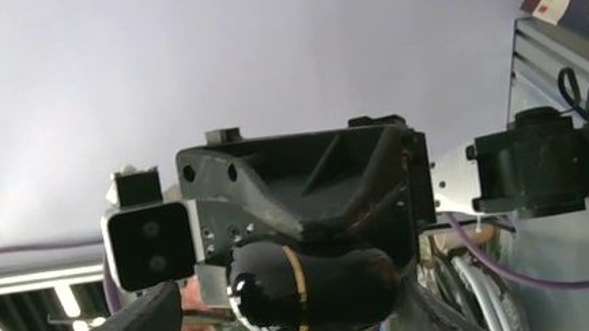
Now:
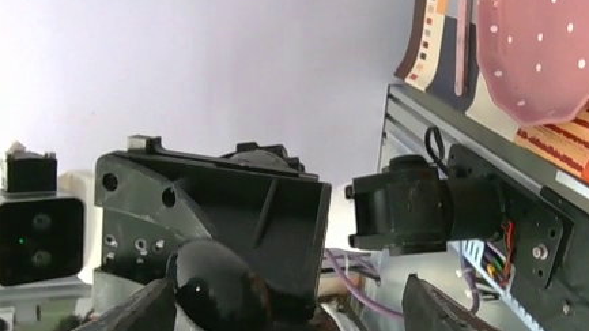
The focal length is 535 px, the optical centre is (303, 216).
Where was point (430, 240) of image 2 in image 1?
[566, 201]
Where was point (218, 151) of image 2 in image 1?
[336, 113]
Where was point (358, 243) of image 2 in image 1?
[483, 207]
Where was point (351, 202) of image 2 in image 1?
[474, 163]
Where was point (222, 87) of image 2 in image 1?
[334, 48]
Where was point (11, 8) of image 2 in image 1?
[130, 1]
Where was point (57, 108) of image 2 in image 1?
[181, 89]
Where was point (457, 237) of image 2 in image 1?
out of view
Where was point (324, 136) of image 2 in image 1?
[446, 85]
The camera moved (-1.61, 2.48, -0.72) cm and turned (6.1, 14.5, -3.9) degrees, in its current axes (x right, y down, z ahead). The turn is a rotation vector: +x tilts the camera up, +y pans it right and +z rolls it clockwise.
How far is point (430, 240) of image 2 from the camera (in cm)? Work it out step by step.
Same point in image 1: (566, 201)
Lens distortion: small
Without the rotation = (566, 201) rotated by (-6.1, -14.5, 3.9) degrees = (413, 269)
Disparity in y = 269 - 240 = 29 px
Pixels from centre = 269 - 216 = 53 px
Depth = (focal length * move down - pixels from centre * move ahead) / disparity = (535 * 2.48 - 53 * (-0.72)) / 29 = (1326.8 - (-38.16)) / 29 = 1364.96 / 29 = 47.1 cm
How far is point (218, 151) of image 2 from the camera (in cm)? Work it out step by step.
Same point in image 1: (336, 113)
Lens distortion: small
Without the rotation = (336, 113) rotated by (-6.1, -14.5, 3.9) degrees = (205, 168)
Disparity in y = 168 - 151 = 17 px
Pixels from centre = 168 - 216 = -48 px
Depth = (focal length * move down - pixels from centre * move ahead) / disparity = (535 * 2.48 - (-48) * (-0.72)) / 17 = (1326.8 - 34.56) / 17 = 1292.24 / 17 = 76.0 cm
